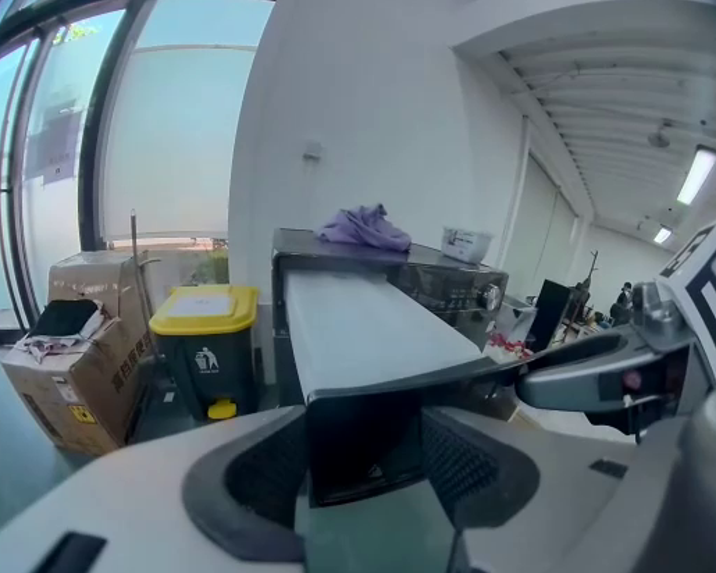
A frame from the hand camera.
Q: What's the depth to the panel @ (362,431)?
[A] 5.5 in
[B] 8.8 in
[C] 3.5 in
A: [C] 3.5 in
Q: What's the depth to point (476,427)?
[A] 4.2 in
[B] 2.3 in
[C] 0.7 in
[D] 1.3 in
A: [B] 2.3 in
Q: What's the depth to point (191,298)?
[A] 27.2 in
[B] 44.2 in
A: [A] 27.2 in
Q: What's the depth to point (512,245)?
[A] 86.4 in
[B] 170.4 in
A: [A] 86.4 in
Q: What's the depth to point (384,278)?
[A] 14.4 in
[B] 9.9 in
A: [A] 14.4 in
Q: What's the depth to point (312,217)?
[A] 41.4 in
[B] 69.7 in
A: [A] 41.4 in
